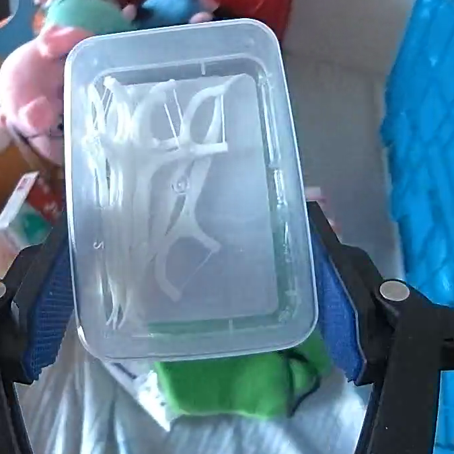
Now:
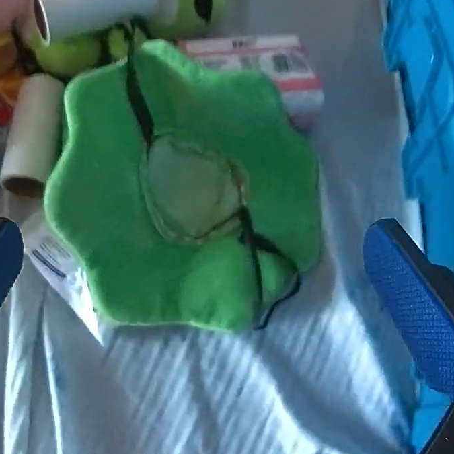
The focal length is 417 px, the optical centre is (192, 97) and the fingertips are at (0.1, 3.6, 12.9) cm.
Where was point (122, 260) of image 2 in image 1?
[186, 362]
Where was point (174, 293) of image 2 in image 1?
[227, 388]
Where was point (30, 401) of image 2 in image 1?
out of view
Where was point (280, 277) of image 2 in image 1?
[305, 378]
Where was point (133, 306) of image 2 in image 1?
[197, 399]
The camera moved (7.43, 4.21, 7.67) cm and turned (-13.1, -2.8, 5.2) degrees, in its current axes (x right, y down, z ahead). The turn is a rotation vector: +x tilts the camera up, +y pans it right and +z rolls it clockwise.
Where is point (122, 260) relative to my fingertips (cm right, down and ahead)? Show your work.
Match in image 1: (186, 362)
Lens distortion: too large to triangulate
Estimated depth ≈ 24.9 cm
Right of the camera ≈ -4.5 cm
Down from the camera ≈ 10.4 cm
Offset = (right, down, depth) - fingertips = (-4.5, 10.4, 24.9) - (0.1, 3.6, 12.9) = (-4.6, 6.8, 12.0) cm
Is that point where the fingertips would close? no
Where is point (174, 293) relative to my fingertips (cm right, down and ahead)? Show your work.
Match in image 1: (227, 388)
Lens distortion: too large to triangulate
Estimated depth ≈ 24.9 cm
Right of the camera ≈ -1.2 cm
Down from the camera ≈ 12.7 cm
Offset = (right, down, depth) - fingertips = (-1.2, 12.7, 24.9) - (0.1, 3.6, 12.9) = (-1.3, 9.1, 12.0) cm
Is that point where the fingertips would close? no
